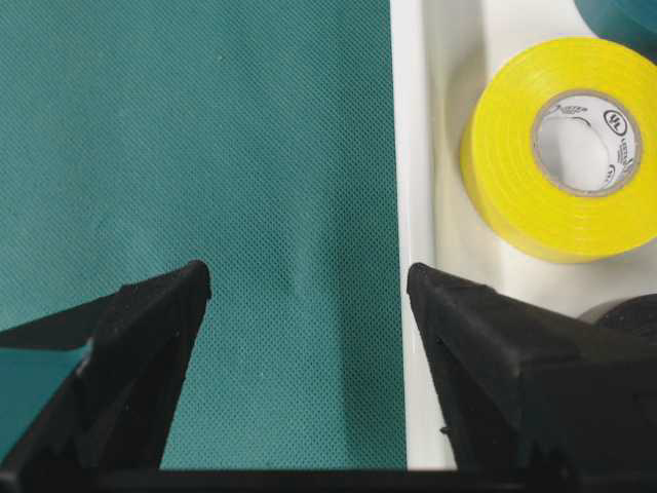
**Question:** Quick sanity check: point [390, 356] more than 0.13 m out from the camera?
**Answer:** yep

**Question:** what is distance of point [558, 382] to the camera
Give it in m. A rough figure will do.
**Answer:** Point [558, 382] sits about 0.08 m away.

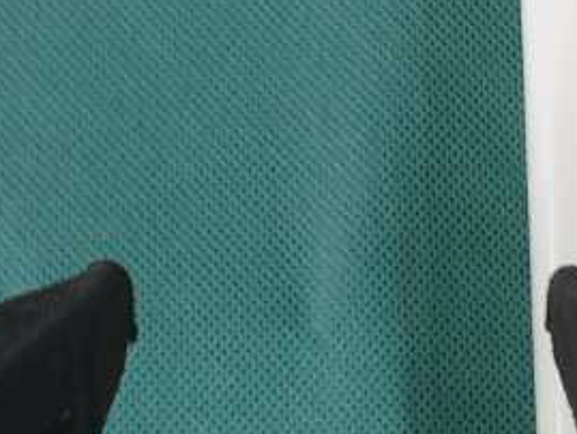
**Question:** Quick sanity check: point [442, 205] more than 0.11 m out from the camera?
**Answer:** yep

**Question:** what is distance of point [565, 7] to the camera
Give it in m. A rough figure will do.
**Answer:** Point [565, 7] sits about 0.19 m away.

